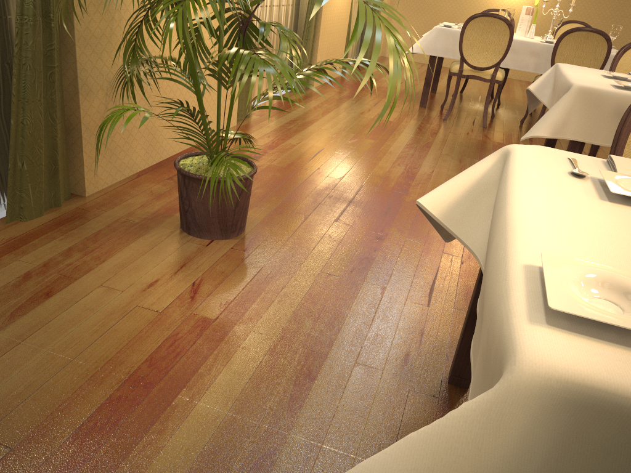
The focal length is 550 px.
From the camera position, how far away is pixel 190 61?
2.07 meters

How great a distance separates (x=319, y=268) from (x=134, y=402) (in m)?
0.98

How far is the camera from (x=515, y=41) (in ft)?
16.3

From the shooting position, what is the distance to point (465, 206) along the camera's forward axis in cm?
136

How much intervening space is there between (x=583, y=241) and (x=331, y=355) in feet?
3.34

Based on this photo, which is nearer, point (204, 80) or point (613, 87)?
point (204, 80)

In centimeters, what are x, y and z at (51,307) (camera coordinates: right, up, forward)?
(-86, -23, 178)

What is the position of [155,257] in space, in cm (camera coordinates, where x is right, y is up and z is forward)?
(-63, -8, 215)

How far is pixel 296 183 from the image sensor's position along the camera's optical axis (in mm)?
3084

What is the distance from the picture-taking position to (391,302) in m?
2.07

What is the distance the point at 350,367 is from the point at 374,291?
49 cm

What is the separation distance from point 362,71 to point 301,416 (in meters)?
6.17

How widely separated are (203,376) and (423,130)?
3.49 meters

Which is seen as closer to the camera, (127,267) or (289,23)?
(127,267)

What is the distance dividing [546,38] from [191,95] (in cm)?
379

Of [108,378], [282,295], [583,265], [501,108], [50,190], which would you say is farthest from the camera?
[501,108]

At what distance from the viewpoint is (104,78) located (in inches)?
98.1

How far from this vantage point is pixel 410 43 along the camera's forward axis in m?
8.45

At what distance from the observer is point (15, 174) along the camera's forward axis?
2217 millimetres

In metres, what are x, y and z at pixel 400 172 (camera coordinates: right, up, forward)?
(0.54, 0.41, 3.49)

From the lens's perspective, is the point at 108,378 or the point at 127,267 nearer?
the point at 108,378

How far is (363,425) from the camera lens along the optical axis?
148 centimetres

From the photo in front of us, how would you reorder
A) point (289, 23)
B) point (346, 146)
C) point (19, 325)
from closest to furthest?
point (19, 325) < point (346, 146) < point (289, 23)
